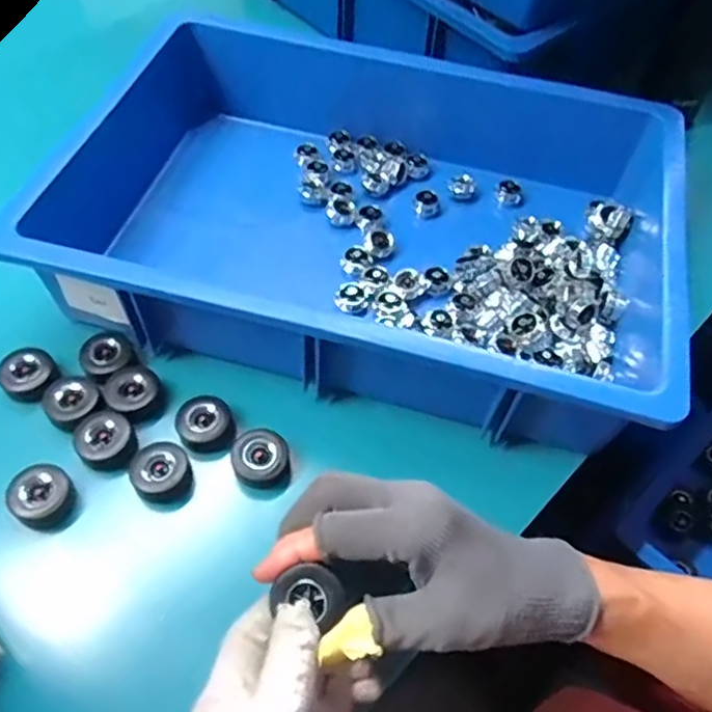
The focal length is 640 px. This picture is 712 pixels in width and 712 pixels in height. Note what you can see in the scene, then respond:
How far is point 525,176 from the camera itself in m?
0.60

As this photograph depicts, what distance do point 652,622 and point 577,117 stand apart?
15.73 inches

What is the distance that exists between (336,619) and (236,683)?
0.06 meters

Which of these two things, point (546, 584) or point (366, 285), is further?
point (366, 285)

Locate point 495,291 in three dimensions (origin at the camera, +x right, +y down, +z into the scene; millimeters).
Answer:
(106, -49, 488)

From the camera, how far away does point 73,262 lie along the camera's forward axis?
1.319ft

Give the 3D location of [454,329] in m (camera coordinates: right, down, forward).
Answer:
(0.073, -0.020, 0.481)

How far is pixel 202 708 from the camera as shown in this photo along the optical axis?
0.30m

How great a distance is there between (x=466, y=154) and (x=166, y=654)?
58.1cm

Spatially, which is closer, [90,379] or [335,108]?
[90,379]

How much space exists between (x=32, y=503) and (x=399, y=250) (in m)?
0.33

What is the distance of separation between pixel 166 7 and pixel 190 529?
2.045 feet

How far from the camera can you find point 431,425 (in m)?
0.46

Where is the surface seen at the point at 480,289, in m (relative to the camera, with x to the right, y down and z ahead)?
(0.094, -0.051, 0.491)

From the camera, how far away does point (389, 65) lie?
1.816 ft

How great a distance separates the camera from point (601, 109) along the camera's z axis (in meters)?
0.53

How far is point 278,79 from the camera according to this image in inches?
23.45

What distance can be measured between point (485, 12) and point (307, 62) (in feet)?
0.52

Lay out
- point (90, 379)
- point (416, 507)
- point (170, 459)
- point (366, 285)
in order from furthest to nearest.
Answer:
point (366, 285) → point (90, 379) → point (170, 459) → point (416, 507)

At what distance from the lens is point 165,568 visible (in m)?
0.68

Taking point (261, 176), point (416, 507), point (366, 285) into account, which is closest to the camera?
point (416, 507)

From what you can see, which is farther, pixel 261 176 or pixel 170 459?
pixel 261 176

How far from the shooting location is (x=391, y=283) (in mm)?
503
